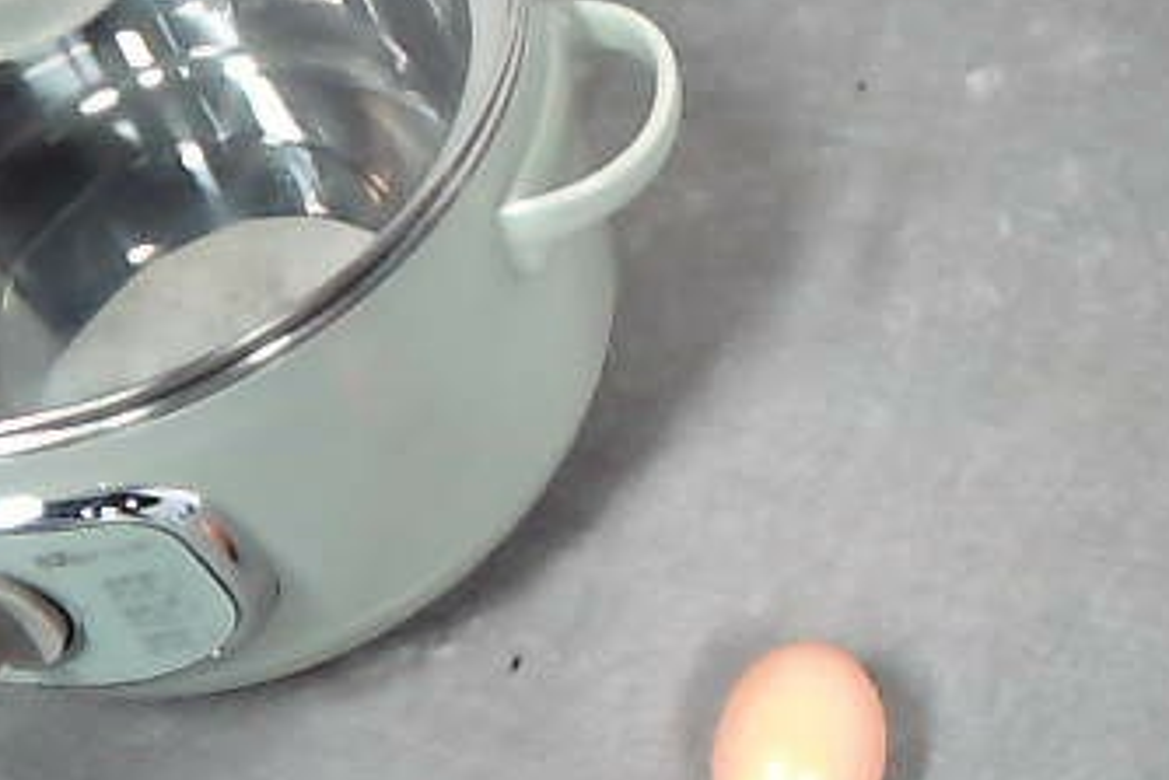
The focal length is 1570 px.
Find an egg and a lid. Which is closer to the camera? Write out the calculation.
Egg: pixel (799, 750), depth ≈ 38.2 cm
Lid: pixel (68, 96), depth ≈ 47.1 cm
Comparison: 38.2 < 47.1
Closer to the camera: egg
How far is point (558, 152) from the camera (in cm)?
38.5
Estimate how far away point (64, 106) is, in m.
0.47
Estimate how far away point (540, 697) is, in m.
0.44
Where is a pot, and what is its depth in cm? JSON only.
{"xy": [99, 201], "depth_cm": 49.1}
